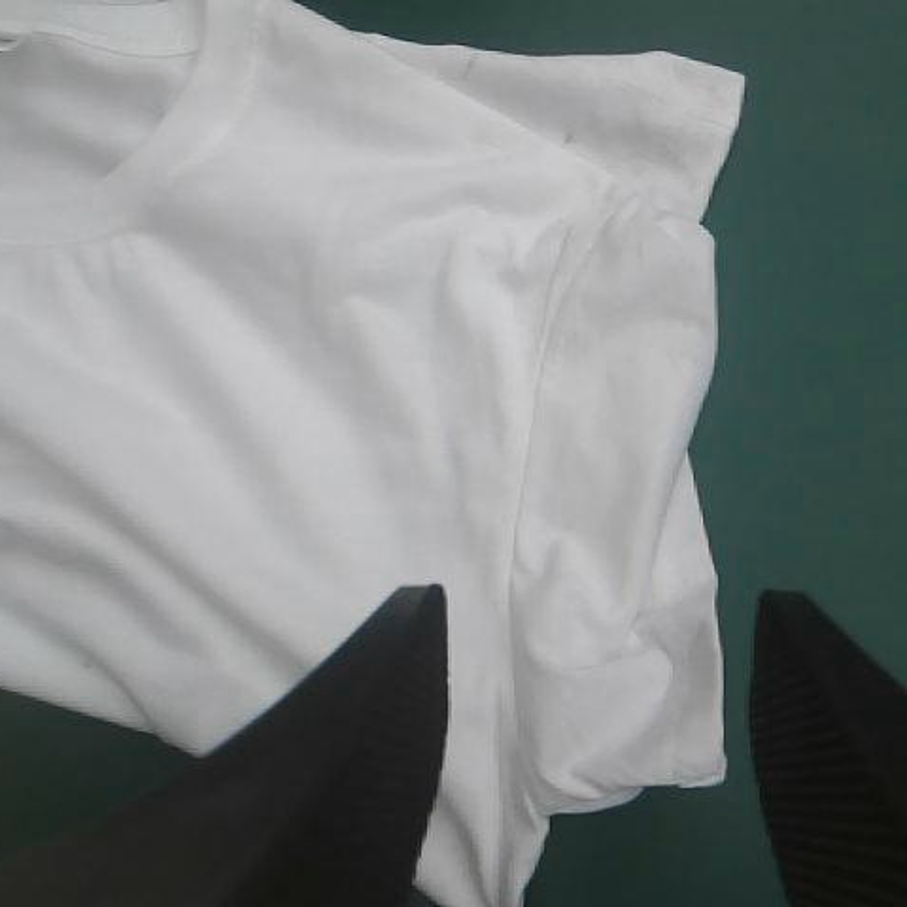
- remaining end effector advance to the T-shirt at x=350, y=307? Tell me briefly.
- 25.8 centimetres forward.
- Is the T-shirt leftwards compared to the claw? Yes or no?
- yes
